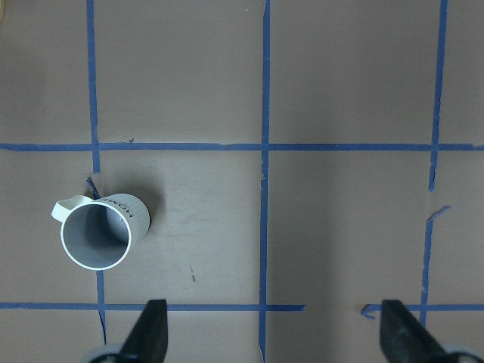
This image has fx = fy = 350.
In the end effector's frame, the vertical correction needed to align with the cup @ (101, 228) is 4.7 cm down.
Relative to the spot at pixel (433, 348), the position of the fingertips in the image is higher.
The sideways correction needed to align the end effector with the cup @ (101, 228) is 21.9 cm left.
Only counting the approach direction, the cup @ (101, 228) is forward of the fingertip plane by 33.8 cm.
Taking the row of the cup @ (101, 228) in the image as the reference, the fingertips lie below it.
